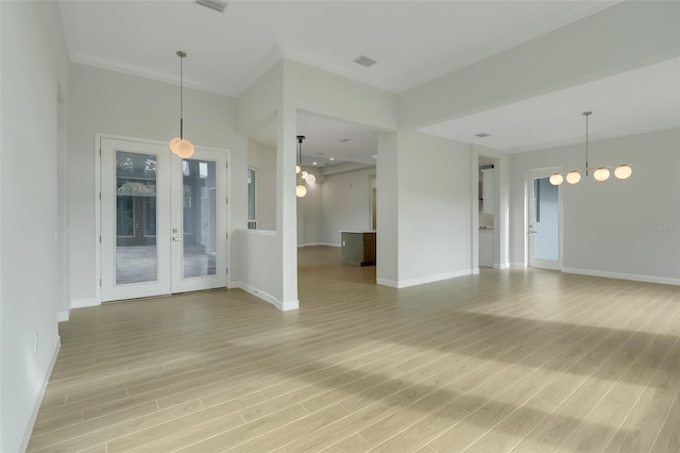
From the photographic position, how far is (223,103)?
223 inches

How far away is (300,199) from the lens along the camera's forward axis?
14156mm

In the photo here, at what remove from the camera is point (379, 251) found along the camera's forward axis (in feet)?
20.6

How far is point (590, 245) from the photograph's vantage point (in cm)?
737

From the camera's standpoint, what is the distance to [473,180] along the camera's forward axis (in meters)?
7.48

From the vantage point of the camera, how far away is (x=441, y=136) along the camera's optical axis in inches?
268

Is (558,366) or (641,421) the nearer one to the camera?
(641,421)

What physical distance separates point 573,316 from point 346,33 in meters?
4.50

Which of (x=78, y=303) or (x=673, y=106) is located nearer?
(x=78, y=303)

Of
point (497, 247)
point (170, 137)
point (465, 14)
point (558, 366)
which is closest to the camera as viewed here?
point (558, 366)

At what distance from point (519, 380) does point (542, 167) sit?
23.4ft

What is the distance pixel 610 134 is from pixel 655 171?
108cm

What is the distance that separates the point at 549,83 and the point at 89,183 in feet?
19.8

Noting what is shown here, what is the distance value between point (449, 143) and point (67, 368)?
6.94 meters

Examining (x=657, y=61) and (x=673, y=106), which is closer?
(x=657, y=61)

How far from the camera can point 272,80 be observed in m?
4.64

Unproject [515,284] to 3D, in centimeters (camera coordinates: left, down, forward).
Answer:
(-334, 110, 630)

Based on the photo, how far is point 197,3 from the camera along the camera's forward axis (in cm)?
343

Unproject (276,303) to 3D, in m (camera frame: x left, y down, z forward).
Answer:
(0.87, 1.06, 4.57)

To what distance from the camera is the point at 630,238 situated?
22.3ft

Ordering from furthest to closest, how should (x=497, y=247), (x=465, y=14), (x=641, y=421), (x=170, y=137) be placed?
(x=497, y=247) > (x=170, y=137) > (x=465, y=14) > (x=641, y=421)

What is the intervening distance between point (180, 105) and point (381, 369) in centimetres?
491

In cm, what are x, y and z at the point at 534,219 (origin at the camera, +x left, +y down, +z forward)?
(-498, -18, 846)
